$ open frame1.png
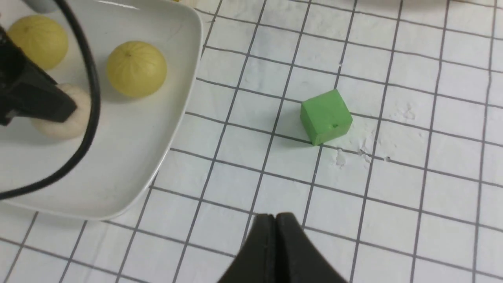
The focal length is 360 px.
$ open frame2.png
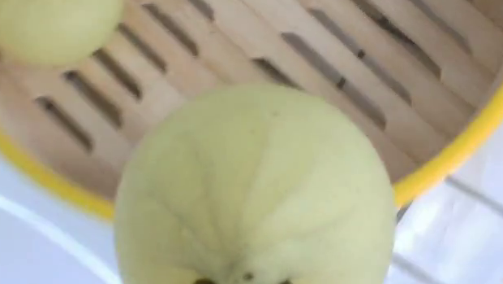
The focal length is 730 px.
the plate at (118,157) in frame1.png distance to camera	13.5 inches
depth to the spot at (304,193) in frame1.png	12.8 inches
